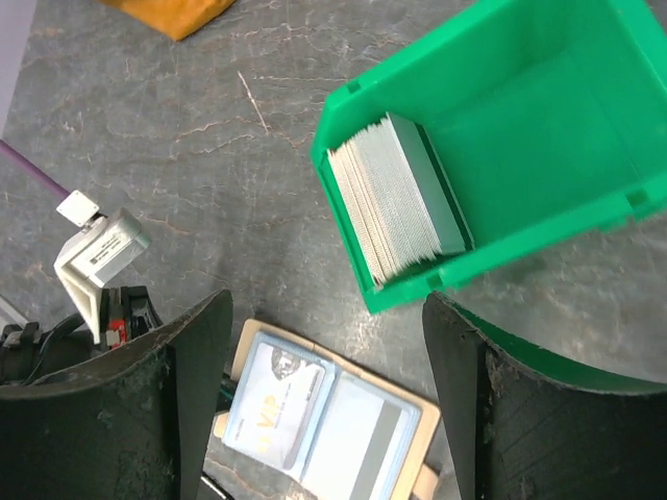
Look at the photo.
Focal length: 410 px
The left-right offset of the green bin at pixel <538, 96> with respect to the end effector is 13.1 cm right.
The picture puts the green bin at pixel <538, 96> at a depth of 25.0 cm.
